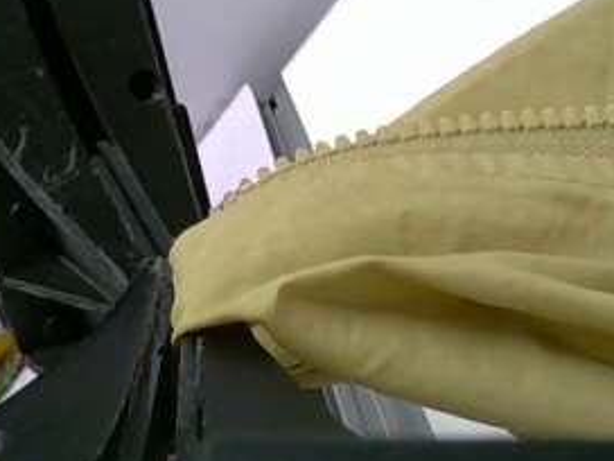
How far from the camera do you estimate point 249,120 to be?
75.8 centimetres

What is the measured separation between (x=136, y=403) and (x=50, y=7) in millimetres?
130

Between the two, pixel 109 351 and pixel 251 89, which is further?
pixel 251 89

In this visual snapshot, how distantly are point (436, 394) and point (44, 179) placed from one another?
96 millimetres

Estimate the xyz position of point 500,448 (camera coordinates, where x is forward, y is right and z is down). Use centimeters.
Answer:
(3.5, 0.7, 0.8)

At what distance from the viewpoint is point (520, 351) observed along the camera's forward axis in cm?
13.4

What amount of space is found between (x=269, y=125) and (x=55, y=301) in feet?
1.747

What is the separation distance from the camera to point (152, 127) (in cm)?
19.3

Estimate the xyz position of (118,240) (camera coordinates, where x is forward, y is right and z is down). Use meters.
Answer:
(0.178, -0.039, 0.002)

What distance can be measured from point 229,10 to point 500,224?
2.189 ft

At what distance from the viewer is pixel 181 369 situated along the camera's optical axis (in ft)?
0.322

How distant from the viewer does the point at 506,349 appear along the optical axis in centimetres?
13.3

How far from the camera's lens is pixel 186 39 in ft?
2.550

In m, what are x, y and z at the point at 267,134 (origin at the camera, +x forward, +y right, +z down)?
(0.722, -0.034, -0.079)

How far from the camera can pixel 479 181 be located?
140 millimetres

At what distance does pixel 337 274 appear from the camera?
120 millimetres

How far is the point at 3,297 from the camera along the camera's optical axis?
0.210 metres

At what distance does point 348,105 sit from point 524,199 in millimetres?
512

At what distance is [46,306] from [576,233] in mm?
129
